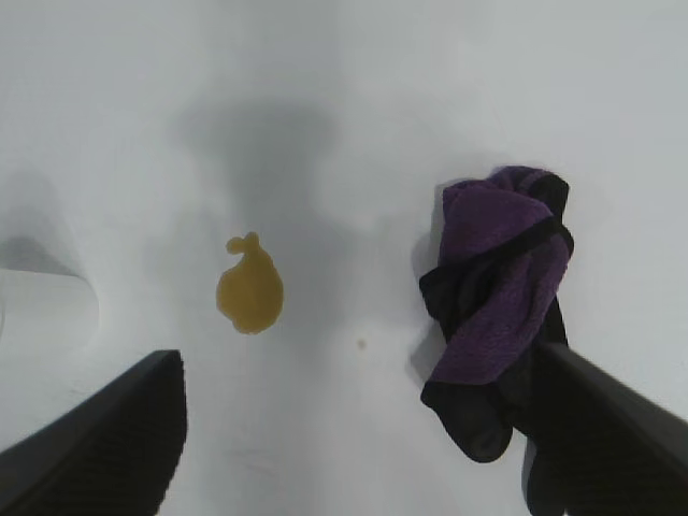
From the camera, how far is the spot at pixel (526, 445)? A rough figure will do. 27 cm
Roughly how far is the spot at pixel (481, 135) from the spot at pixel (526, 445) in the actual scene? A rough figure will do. 16 cm
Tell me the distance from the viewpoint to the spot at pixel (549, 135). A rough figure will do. 28 cm
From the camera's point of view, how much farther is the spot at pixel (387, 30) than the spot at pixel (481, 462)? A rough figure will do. 5 cm
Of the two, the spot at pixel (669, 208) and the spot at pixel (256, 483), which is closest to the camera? the spot at pixel (669, 208)
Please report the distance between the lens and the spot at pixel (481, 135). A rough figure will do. 29 cm
